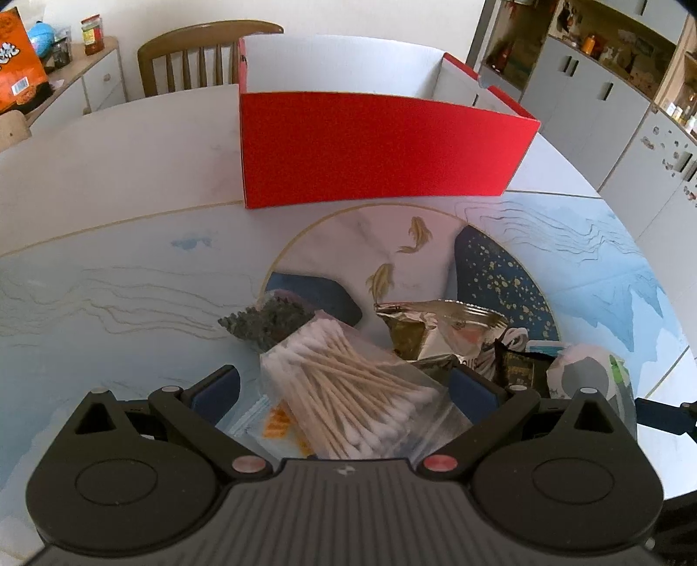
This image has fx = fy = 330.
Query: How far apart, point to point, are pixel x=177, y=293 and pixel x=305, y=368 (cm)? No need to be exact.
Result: 13 centimetres
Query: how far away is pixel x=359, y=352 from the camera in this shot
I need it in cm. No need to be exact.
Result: 15 centimetres
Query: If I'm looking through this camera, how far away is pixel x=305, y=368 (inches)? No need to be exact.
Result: 6 inches
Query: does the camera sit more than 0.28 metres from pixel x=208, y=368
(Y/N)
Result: N
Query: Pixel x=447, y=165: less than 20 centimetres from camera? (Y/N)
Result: N
